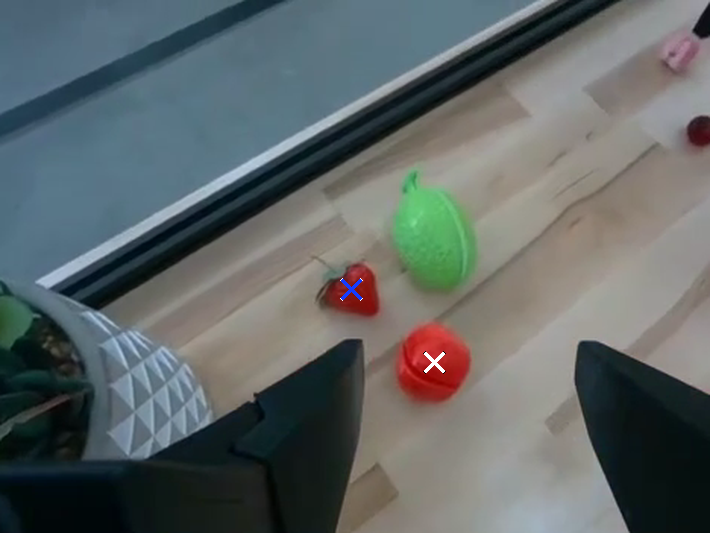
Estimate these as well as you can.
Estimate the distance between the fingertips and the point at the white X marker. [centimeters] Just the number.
17.1
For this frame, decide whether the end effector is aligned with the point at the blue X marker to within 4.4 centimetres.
No
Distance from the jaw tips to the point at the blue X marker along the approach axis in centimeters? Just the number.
18.4
